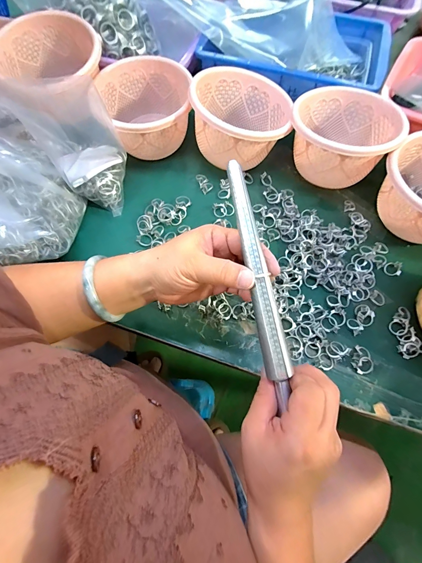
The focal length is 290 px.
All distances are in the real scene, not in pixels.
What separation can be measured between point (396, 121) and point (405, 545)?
1129 mm

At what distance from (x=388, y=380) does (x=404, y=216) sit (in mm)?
203

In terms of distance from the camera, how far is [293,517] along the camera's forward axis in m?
0.219

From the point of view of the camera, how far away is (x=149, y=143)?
0.423m

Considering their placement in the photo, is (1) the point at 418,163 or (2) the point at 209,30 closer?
(1) the point at 418,163

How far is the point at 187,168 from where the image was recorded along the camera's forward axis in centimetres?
46.5

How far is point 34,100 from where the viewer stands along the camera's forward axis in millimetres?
385

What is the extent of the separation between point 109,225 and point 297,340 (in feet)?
0.987

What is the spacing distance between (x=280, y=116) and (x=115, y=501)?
493 mm

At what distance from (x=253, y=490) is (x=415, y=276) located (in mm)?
328

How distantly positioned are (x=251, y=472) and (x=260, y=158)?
0.396 metres

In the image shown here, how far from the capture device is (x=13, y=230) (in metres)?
0.332

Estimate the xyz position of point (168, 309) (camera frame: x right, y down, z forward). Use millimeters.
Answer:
(-53, 36, 359)

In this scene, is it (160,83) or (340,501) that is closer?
(340,501)

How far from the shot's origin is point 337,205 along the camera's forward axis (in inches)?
17.04

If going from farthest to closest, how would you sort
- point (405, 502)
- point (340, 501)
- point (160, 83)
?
point (405, 502) → point (160, 83) → point (340, 501)

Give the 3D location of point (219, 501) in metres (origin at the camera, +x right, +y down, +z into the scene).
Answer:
(0.006, 0.158, 0.205)

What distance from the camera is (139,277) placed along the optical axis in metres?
0.259

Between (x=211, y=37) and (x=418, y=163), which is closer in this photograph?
(x=418, y=163)

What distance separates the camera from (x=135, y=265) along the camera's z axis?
10.12 inches

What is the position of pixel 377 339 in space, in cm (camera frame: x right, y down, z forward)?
(20.2, 7.0, 34.7)

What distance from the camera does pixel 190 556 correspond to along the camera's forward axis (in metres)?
0.160

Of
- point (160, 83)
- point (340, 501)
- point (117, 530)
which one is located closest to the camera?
point (117, 530)
